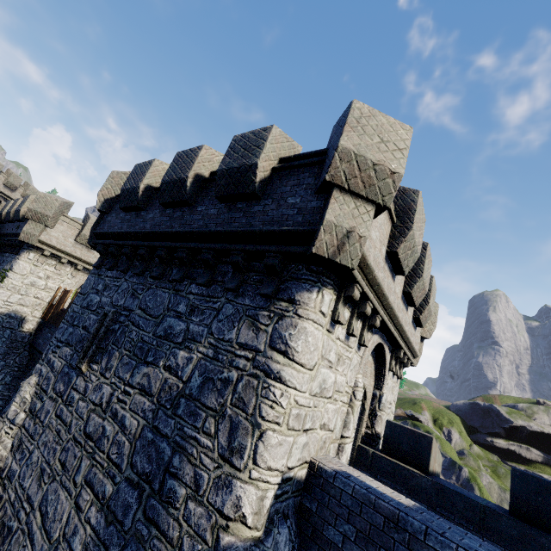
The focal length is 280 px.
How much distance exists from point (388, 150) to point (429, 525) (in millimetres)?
6092

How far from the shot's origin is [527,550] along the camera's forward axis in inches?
225

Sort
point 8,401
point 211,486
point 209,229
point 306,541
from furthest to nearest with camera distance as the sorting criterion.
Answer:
1. point 8,401
2. point 209,229
3. point 306,541
4. point 211,486

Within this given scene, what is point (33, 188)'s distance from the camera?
123 ft

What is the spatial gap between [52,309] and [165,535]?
17.5 m

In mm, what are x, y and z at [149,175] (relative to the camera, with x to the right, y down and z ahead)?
(-4253, -3382, 9289)

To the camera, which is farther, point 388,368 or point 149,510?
point 388,368

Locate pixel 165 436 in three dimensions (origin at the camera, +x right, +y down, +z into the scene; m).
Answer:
(-2.16, 3.17, 5.41)

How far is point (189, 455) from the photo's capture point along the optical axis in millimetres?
4973

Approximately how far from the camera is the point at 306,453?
17.2 ft

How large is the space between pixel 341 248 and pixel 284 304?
4.94 feet

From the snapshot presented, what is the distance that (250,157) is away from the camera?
6.37 meters

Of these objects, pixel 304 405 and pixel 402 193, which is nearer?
pixel 304 405

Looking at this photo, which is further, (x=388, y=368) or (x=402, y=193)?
(x=388, y=368)

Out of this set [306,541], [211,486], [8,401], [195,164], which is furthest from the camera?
[8,401]

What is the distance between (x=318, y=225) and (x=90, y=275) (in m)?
9.45

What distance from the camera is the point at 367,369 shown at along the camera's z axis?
30.0 ft

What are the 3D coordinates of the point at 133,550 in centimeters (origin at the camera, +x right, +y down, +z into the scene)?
(-243, 472, 472)

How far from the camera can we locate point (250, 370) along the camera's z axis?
509 cm

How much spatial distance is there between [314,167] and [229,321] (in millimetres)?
3755

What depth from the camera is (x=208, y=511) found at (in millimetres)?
4363

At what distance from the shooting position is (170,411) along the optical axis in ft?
18.5

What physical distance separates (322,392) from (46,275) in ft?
65.4
